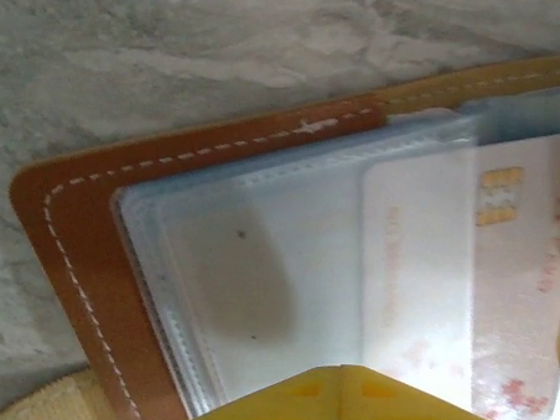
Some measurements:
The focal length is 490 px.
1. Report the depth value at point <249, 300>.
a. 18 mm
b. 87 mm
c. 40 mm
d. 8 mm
b
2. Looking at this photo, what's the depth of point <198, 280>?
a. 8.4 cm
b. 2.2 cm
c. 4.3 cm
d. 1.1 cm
a
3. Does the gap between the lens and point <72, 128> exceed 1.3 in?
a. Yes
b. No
a
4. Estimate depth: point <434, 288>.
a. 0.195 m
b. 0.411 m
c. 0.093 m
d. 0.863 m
c
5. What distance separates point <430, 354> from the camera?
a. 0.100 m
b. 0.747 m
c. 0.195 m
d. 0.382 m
a
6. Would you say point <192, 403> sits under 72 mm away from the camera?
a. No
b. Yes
a
